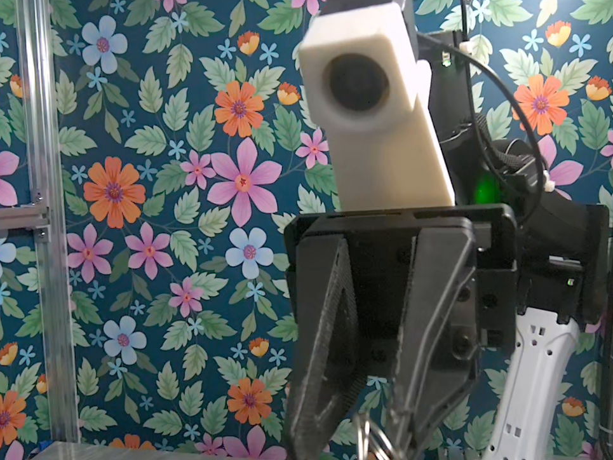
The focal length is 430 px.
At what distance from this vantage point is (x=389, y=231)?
6.76 inches

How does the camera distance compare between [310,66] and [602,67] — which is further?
[602,67]

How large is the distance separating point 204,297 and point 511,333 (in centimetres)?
70.3

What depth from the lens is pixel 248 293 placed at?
2.635 ft

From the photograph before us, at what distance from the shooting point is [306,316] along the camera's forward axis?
0.150 meters

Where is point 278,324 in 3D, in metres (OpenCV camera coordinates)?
(-0.047, 0.164, 0.796)

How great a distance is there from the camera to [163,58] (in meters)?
0.799

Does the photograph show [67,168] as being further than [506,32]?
Yes

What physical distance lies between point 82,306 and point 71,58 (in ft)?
1.401

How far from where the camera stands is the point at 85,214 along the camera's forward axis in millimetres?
864

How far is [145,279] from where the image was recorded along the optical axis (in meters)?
0.848

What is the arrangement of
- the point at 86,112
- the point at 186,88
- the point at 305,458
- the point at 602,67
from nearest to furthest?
the point at 305,458 → the point at 602,67 → the point at 186,88 → the point at 86,112

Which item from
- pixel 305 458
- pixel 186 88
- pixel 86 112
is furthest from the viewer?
pixel 86 112

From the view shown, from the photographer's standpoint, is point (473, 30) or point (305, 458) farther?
point (473, 30)

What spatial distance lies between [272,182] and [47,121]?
42.1 cm

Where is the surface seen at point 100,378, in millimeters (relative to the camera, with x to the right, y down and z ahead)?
(-393, 273, 889)

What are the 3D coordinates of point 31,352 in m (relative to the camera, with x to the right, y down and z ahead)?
(-0.490, 0.211, 0.846)

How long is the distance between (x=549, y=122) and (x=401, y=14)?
0.638 m

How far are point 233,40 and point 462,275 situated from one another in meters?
0.716

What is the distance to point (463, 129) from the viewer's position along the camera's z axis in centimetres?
25.4

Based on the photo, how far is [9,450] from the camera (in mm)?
800

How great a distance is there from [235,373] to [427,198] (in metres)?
0.716

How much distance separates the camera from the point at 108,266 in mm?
863
